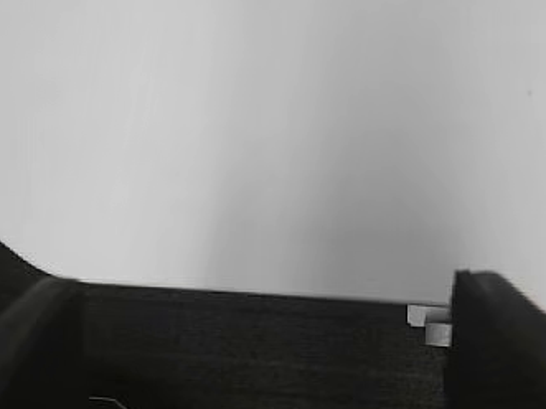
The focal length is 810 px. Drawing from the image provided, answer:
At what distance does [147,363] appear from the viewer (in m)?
1.106

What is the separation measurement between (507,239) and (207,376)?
0.839 meters

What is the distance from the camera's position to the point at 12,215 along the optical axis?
315mm

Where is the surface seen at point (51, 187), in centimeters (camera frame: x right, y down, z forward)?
(-8.6, -0.7, 31.6)

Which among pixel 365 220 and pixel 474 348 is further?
pixel 365 220

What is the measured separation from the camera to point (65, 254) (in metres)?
0.313

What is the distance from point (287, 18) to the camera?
32.6 centimetres

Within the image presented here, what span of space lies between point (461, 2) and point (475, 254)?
0.337 ft

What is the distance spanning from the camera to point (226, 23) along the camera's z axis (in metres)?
0.326

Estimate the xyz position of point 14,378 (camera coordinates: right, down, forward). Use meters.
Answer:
(-0.029, 0.019, 0.091)

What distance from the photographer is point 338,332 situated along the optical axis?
1.110 meters

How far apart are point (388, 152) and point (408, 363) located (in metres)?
0.834

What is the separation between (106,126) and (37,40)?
46 millimetres

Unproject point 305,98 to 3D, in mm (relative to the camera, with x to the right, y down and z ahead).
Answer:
(13, -43, 321)

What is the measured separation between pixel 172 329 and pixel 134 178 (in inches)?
32.25

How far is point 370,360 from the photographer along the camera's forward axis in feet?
3.628

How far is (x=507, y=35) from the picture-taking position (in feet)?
1.066

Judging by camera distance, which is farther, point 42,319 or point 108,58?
point 108,58

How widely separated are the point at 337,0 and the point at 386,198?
0.084m

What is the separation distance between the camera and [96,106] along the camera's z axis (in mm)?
321
